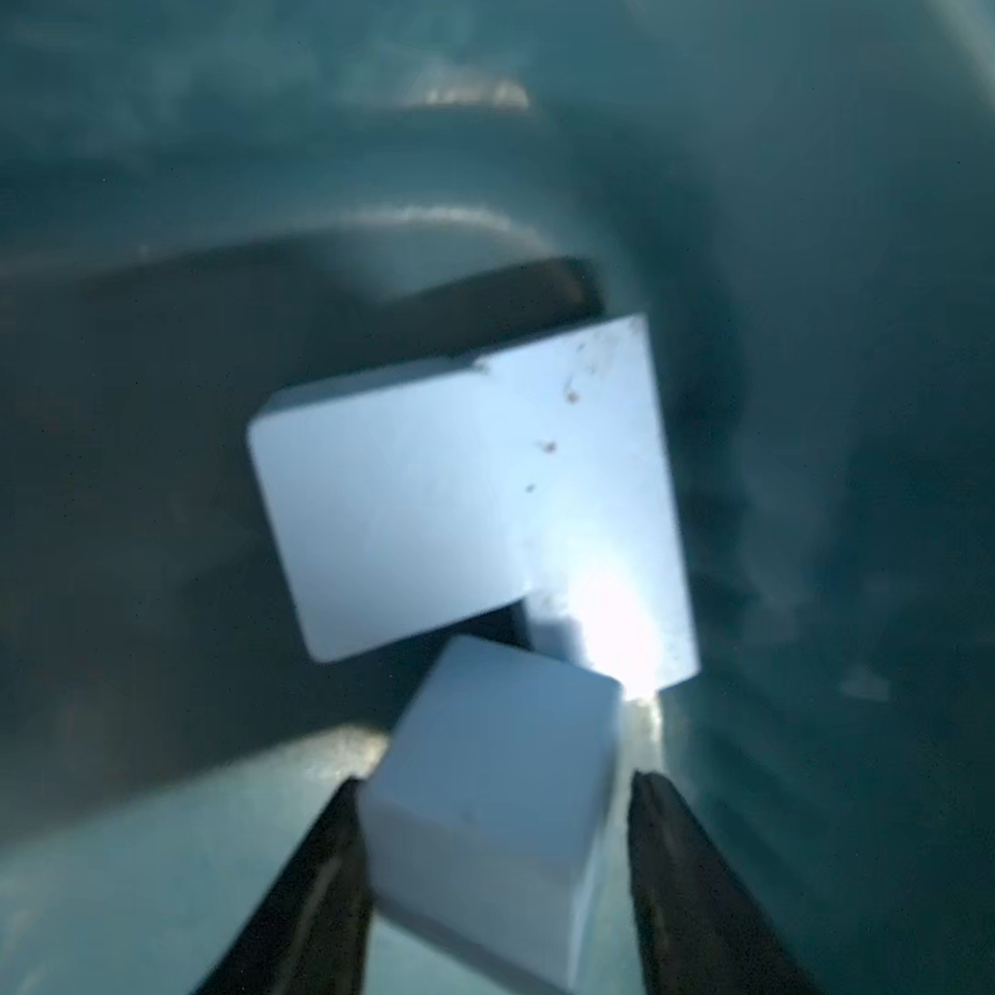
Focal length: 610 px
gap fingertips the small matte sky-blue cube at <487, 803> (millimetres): 22
